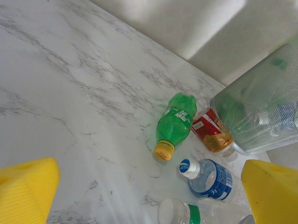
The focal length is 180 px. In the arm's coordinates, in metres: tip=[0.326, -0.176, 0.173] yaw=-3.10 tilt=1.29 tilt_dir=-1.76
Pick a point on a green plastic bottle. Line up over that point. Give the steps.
Green plastic bottle: at (176, 121)
Where the gripper would land: (58, 213)
Offset right in the image ≈ 0.136 m
Offset up in the image ≈ 0.152 m
Image right, in the arm's axes = (cos(yaw), sin(yaw)) = (cos(-3.10), sin(-3.10)) = (-0.999, -0.042)
Image up, in the arm's axes = (-sin(yaw), cos(yaw)) = (0.042, -0.999)
Move = offset right × image right + offset up × image up = 0.136 × (-0.999, -0.042) + 0.152 × (0.042, -0.999) = (-0.129, -0.158) m
Target = tip + move = (0.326, -0.176) + (-0.129, -0.158) = (0.197, -0.334) m
Length of the move = √((-0.129)² + (-0.158)²) = 0.204 m
Lined up already (within 0.02 m)? 0.204 ≥ 0.02, so no
